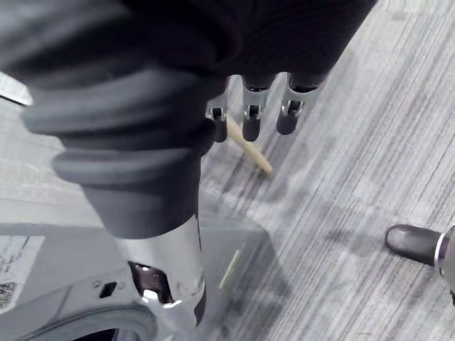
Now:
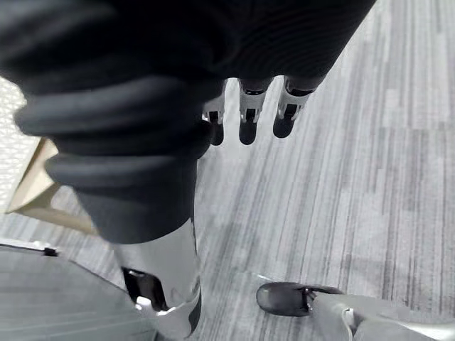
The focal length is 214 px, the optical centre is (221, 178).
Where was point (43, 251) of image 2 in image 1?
hidden
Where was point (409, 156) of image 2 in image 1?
out of view
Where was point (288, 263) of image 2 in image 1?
[435, 206]
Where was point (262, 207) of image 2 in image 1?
[411, 136]
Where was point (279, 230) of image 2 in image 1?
[430, 167]
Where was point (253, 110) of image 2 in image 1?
on the gripper
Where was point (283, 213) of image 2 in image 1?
[441, 147]
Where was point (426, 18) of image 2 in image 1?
out of view
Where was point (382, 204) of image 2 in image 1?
out of view
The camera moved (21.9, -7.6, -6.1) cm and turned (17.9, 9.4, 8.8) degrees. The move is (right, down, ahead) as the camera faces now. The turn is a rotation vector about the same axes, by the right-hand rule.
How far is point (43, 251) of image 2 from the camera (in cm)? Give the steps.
Match in image 1: hidden, so can't triangulate
Depth ≈ 81.7 cm
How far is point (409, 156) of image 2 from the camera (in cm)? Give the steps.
Match in image 1: out of view, so can't triangulate
Depth ≈ 54.0 cm
